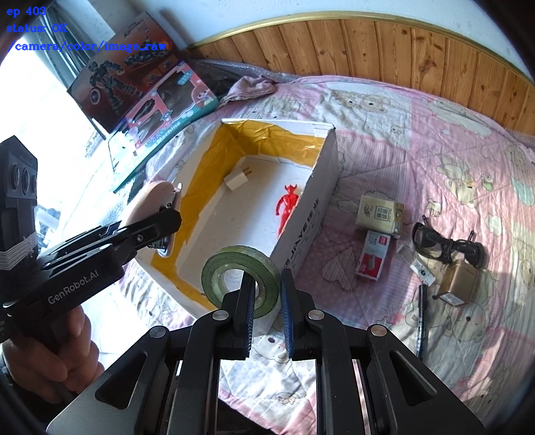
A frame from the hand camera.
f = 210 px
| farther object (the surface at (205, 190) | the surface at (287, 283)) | The surface at (205, 190). |
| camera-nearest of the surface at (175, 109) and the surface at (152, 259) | The surface at (152, 259). |
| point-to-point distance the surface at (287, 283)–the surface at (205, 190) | 13.2 in. |
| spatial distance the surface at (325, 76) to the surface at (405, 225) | 19.6 in. |
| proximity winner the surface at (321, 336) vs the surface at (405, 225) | The surface at (321, 336). |
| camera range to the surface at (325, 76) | 19.4 in. |
